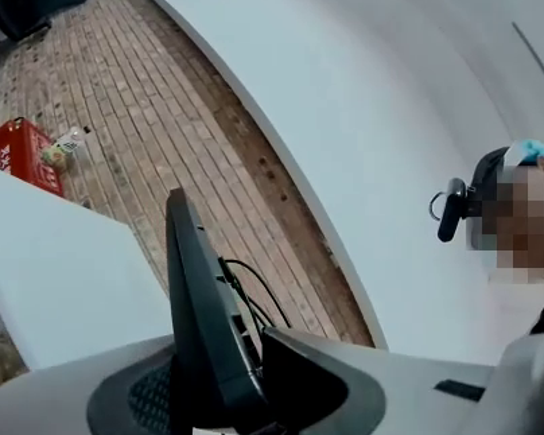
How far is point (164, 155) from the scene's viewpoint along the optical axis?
31.22 inches

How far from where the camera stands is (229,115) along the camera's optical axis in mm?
942

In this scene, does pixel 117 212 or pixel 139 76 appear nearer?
pixel 117 212

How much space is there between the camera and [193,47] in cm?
98.9

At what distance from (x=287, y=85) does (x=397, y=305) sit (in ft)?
3.658

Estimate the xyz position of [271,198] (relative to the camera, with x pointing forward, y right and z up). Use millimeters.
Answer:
(907, -2, 84)

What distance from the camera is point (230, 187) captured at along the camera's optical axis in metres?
0.857

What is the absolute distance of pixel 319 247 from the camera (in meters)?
0.933

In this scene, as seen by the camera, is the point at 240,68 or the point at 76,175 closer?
the point at 76,175

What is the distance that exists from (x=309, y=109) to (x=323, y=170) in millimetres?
310

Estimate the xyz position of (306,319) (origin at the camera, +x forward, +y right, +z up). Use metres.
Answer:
(0.836, 0.162, -0.445)

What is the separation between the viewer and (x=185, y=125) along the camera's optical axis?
85.6 cm

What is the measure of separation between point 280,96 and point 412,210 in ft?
2.725

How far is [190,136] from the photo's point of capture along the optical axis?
2.793ft

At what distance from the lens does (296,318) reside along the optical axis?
82.4 cm

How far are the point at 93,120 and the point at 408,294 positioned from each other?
1.668 meters

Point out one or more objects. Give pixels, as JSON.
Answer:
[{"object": "red box", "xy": [6, 162]}, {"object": "keyboard", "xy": [206, 325]}]
